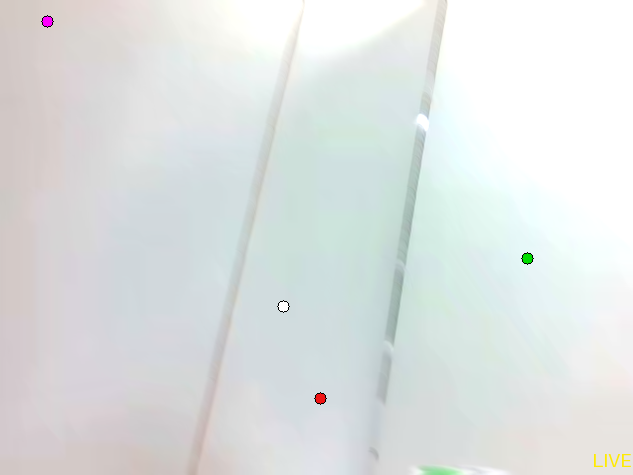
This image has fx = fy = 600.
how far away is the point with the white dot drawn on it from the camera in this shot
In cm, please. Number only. 65.9
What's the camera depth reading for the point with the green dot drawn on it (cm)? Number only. 86.7
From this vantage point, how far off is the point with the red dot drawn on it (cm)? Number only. 74.0
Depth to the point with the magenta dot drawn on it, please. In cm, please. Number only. 40.5
